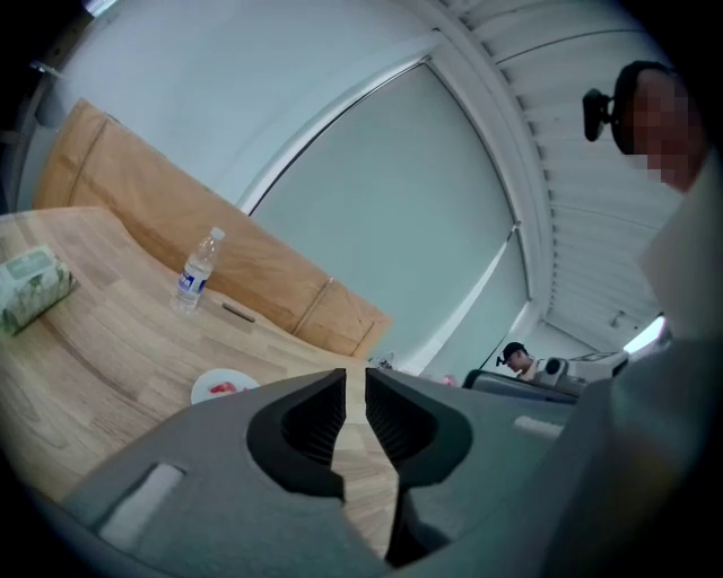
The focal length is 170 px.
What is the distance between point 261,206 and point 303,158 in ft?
0.978

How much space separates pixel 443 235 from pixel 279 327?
1176 mm

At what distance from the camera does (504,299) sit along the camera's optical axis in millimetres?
1823

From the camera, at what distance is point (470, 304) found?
5.057ft

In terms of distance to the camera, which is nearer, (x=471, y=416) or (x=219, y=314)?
(x=471, y=416)

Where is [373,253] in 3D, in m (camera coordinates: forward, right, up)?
(0.979, 0.076, 0.201)

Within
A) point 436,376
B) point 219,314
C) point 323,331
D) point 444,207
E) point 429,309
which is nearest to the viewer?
point 219,314

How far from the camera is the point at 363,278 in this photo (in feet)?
3.314

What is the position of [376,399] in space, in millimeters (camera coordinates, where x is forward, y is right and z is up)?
(94, 10, -69)

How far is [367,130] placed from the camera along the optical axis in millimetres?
718

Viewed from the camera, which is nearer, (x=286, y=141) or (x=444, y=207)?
(x=286, y=141)

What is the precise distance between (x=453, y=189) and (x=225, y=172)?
4.339 ft

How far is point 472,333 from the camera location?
1.754 m

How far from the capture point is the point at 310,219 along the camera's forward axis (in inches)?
30.91

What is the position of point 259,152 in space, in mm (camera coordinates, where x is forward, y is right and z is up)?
(469, -366, 490)

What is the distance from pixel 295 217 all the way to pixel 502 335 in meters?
3.143

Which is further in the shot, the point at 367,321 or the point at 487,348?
the point at 487,348

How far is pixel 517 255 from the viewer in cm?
164.3

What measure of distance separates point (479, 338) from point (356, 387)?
6.576 feet

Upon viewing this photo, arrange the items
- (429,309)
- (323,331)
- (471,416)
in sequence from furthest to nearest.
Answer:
1. (429,309)
2. (323,331)
3. (471,416)

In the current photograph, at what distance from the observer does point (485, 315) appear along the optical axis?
173.5 centimetres

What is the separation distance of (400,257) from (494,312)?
1.679 metres

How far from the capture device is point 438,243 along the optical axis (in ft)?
3.739
